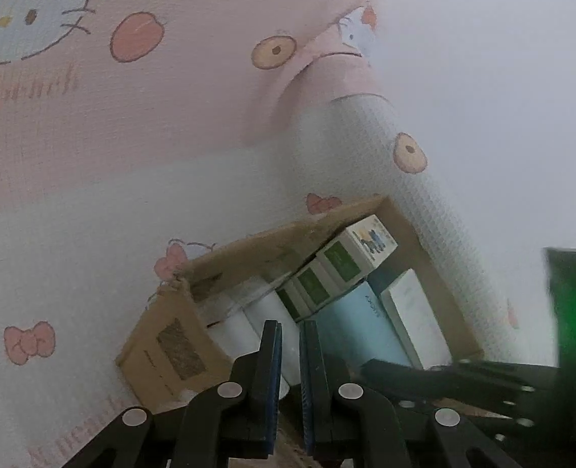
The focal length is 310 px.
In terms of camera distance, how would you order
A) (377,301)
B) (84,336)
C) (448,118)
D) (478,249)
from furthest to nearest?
(448,118) → (478,249) → (377,301) → (84,336)

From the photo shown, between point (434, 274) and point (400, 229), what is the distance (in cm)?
6.9

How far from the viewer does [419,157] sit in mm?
382

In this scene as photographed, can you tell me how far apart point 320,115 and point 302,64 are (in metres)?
0.09

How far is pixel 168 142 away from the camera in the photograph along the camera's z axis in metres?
0.40

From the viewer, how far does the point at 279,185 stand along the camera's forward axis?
491 mm

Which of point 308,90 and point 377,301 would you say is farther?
point 308,90

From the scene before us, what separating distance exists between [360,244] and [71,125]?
0.36 m

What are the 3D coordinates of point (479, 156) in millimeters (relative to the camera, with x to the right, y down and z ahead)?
(325, -136, 449)

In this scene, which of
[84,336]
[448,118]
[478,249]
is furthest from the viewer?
[448,118]

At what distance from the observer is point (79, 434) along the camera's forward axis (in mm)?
186

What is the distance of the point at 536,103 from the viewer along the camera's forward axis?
36.8 cm

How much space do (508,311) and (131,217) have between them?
502 mm

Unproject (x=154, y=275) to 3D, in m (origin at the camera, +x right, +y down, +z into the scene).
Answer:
(-0.151, 0.045, 0.328)

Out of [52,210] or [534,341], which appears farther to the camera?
[534,341]

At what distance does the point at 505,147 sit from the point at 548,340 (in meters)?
0.34

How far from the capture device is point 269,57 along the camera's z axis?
42.8 cm

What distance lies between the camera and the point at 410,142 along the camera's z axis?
0.39m

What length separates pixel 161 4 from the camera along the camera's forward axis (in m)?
0.27

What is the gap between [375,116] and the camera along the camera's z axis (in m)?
0.39

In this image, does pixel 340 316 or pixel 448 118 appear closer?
pixel 340 316

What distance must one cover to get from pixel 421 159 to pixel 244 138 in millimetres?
274

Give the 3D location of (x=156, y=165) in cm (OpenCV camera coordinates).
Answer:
(-18.1, -9.5, 39.6)
